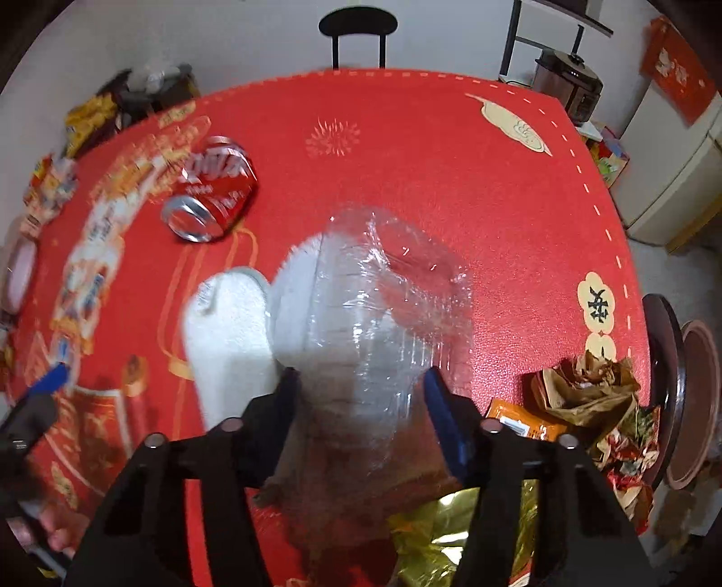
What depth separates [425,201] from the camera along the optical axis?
0.23m

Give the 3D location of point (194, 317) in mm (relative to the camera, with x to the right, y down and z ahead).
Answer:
(-126, 13, 185)

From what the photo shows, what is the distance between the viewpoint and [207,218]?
202 mm

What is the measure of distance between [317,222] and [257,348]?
0.12 meters

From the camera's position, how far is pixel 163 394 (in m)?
0.19

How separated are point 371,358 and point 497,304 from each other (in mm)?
117

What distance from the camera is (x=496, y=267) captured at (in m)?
0.20

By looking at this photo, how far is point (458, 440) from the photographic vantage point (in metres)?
0.07

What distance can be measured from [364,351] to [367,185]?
16.8cm

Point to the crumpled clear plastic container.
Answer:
(384, 316)

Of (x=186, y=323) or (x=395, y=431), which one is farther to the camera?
(x=186, y=323)

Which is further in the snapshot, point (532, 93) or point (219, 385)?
point (532, 93)

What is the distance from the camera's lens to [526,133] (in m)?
0.26

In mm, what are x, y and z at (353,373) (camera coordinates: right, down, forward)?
(-3, 36, 134)

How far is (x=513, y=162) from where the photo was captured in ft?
0.78

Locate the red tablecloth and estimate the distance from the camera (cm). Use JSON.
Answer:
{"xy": [451, 158], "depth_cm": 24.5}

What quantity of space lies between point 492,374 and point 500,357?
0.01 m

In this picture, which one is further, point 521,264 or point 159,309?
point 159,309

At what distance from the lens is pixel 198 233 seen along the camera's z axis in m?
0.22
